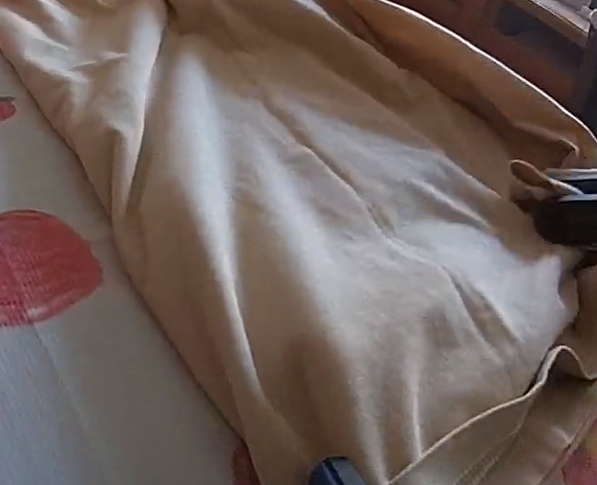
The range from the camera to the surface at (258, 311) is 5.6 in.
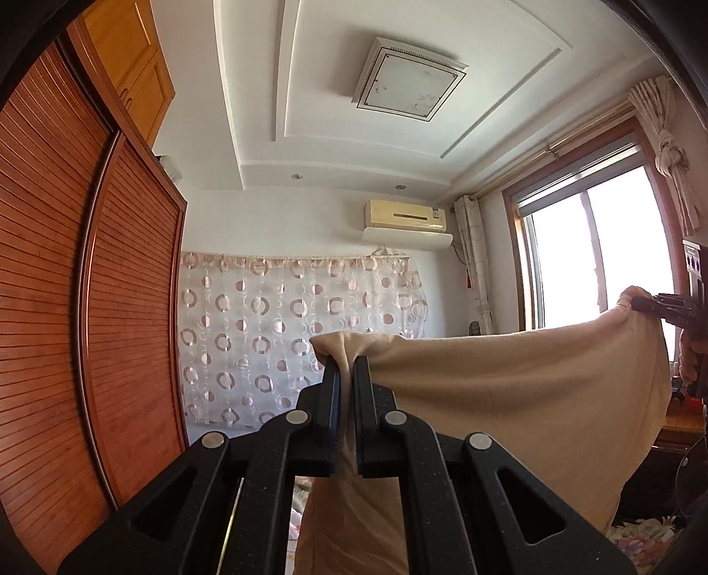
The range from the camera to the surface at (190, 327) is 76.1 in.
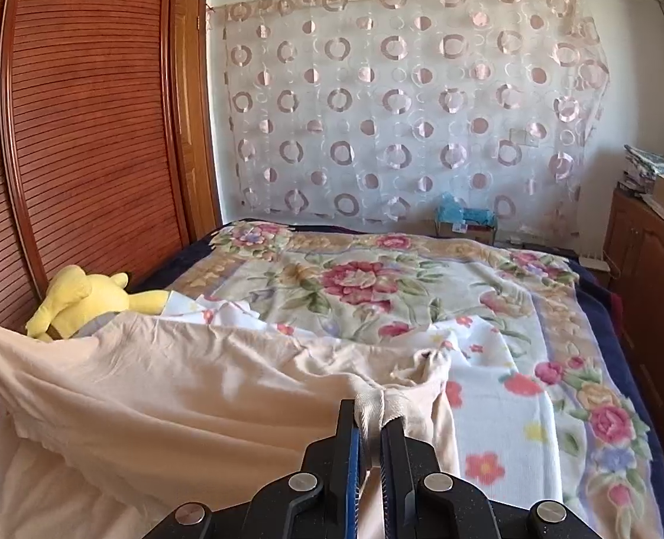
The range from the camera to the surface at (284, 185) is 86.7 in.
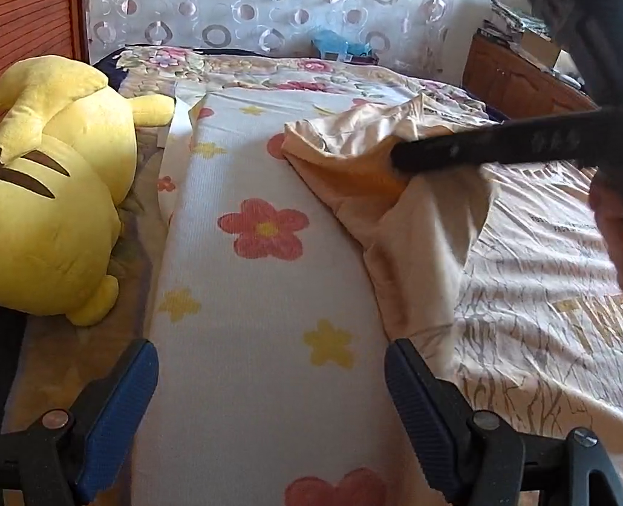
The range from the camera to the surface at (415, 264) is 7.2 in.
